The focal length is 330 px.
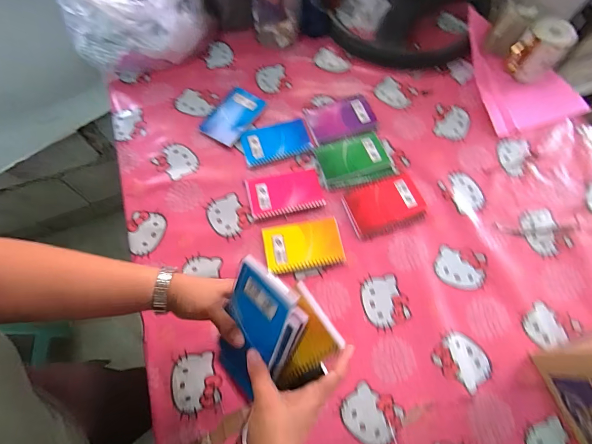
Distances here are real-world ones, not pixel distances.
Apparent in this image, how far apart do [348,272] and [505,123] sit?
45.2 cm

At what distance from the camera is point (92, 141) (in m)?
1.028

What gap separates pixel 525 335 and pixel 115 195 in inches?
52.03

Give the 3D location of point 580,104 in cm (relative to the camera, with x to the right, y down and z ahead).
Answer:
(57.4, -23.6, 67.5)

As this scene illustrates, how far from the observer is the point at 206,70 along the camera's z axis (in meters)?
0.742

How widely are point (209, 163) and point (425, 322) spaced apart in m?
0.479

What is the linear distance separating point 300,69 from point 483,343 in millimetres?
639

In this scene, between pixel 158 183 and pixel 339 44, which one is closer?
pixel 158 183

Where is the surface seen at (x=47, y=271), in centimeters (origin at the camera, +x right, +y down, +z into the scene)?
(-27.0, 5.4, 36.3)

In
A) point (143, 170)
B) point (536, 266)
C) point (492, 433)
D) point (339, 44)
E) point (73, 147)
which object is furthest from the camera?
point (73, 147)

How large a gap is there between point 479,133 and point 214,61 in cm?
58.5

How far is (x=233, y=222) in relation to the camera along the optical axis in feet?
1.972

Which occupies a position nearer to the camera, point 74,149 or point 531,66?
point 531,66

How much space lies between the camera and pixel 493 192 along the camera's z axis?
2.019ft

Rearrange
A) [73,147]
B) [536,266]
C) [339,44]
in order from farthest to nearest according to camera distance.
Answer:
[73,147]
[339,44]
[536,266]

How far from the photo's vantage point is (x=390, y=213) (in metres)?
0.590

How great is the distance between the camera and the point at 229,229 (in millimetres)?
596

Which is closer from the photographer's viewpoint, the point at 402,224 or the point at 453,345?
the point at 453,345

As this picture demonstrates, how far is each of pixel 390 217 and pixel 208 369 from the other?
1.275ft

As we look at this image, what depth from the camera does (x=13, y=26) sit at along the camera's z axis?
72.5cm

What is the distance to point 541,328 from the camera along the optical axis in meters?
0.520

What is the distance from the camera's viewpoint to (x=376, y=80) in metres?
0.717

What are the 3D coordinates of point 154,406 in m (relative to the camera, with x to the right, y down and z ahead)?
(-0.208, 0.270, 0.490)
